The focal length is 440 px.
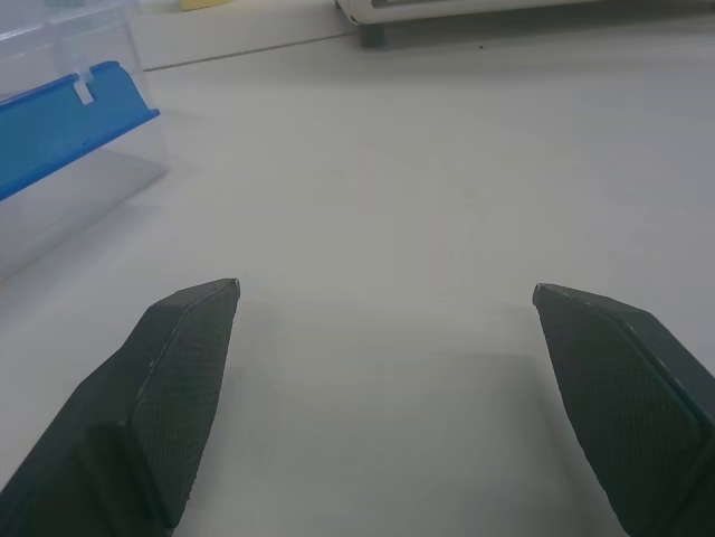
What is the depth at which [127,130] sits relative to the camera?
0.540 ft

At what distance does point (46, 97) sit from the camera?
0.145m

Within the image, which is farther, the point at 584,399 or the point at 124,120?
the point at 124,120

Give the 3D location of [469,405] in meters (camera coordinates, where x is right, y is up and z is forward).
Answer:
(0.024, -0.030, 0.096)

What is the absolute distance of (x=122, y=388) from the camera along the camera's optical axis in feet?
0.196

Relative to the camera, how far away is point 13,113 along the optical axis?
139mm

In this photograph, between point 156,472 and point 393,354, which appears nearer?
point 156,472

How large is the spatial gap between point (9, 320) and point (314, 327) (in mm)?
94

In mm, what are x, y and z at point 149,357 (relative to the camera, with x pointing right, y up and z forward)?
(-30, -13, 64)

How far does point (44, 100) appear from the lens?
14.5 cm

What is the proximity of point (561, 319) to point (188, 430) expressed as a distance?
0.235 ft

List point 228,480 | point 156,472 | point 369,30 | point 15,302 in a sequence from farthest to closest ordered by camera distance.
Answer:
point 369,30
point 15,302
point 228,480
point 156,472

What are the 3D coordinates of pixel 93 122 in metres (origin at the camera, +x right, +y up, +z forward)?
(-0.095, 0.053, 0.156)

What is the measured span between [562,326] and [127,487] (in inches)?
3.13

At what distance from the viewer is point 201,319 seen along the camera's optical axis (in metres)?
0.079

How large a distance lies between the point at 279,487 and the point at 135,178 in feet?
0.492

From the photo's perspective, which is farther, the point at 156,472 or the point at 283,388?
the point at 283,388

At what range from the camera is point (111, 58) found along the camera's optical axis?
0.543 feet

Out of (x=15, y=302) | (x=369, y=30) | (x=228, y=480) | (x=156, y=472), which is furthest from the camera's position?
(x=369, y=30)

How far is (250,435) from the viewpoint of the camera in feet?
0.309

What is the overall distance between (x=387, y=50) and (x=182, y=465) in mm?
281

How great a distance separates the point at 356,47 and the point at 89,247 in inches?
8.80

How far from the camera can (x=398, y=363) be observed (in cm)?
10.6
